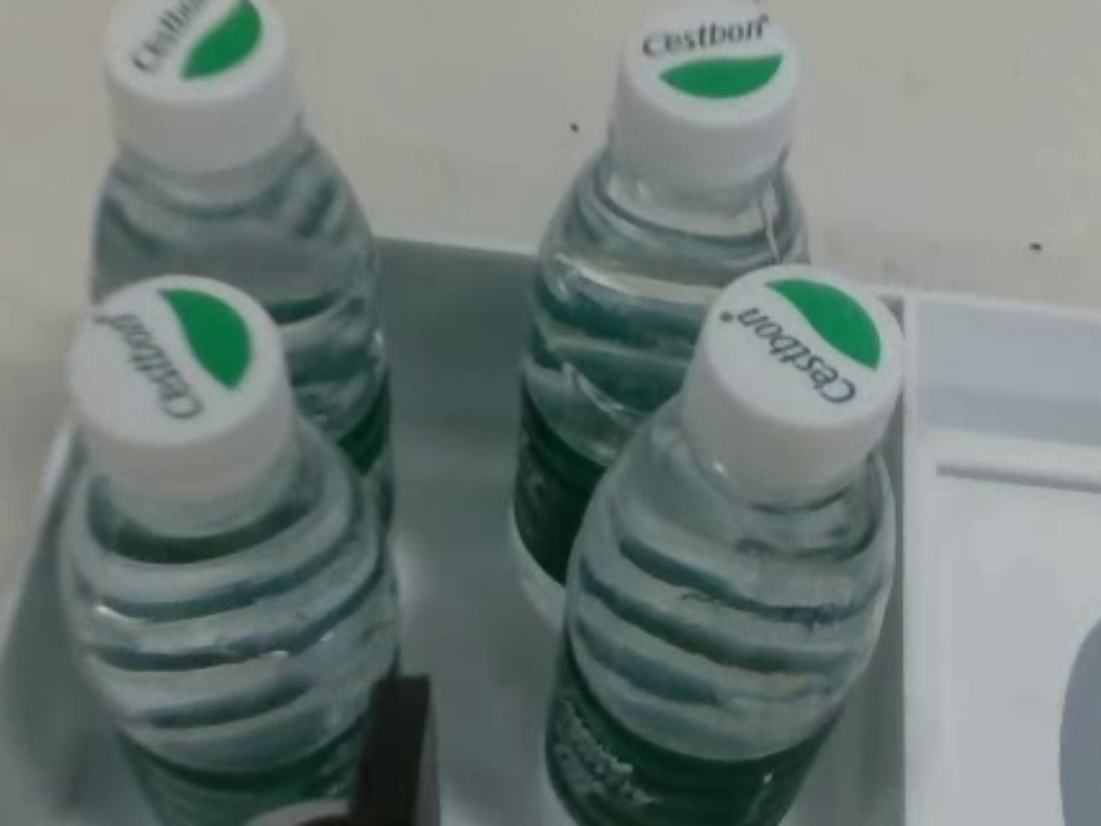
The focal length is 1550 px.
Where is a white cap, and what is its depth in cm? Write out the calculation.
Pixel: (793, 369)
Edge pixels: (757, 495), (828, 274)
Span in the image = √((828 − 757)² + (495 − 274)²) = 232 px
True span ≈ 3.6 cm
Depth = focal length × true span / span in the image = 1550 × 3.6 / 232 = 24.1 cm
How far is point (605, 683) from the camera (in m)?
0.29
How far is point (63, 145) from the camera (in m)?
0.50
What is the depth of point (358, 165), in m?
0.51
